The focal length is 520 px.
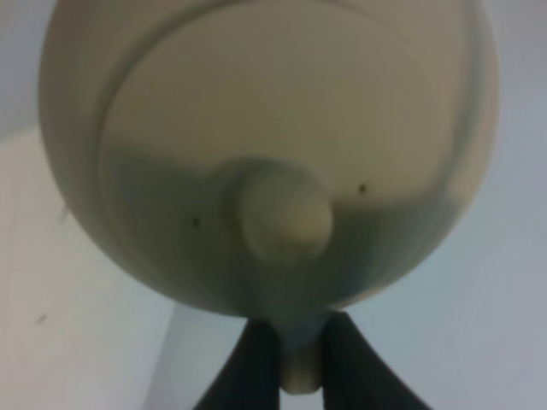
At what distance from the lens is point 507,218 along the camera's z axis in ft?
1.487

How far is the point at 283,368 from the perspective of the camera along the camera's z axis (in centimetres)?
11.1

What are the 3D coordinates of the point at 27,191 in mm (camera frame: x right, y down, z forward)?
(-103, -6, 220)

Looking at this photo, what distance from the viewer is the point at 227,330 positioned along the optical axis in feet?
1.900

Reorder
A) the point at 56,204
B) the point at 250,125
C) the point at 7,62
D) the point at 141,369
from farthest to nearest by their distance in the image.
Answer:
the point at 141,369 > the point at 56,204 > the point at 7,62 > the point at 250,125

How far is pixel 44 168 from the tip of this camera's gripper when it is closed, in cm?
15.1

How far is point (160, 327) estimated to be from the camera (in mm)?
568

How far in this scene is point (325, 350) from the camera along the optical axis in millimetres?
104

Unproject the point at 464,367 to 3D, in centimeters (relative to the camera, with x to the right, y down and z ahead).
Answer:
(19.0, 16.3, 52.9)

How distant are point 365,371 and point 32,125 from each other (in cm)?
16.8

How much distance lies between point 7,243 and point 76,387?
21.7 centimetres

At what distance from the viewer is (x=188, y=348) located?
61.7 centimetres

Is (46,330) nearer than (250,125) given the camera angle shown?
No

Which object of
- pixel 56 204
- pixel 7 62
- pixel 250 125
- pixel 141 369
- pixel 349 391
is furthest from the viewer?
pixel 141 369

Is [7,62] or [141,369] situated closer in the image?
[7,62]

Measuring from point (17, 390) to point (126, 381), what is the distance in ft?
0.847

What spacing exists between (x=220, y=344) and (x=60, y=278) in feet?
1.100

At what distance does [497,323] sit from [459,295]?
0.045 metres

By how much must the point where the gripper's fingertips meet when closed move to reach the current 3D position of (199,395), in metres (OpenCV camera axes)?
(-0.096, 0.205, 0.529)

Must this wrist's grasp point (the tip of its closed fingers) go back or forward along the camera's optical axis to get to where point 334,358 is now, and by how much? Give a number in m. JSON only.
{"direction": "back", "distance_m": 0.025}

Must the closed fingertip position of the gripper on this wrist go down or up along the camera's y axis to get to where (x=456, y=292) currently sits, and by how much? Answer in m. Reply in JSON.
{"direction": "down", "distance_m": 0.051}

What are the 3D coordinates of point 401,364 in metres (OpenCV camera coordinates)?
(0.129, 0.163, 0.538)

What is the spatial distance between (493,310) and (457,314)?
0.032 meters

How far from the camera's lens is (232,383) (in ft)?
0.287

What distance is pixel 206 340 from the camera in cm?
59.9

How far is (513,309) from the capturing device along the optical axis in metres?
0.485

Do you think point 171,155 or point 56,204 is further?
point 56,204
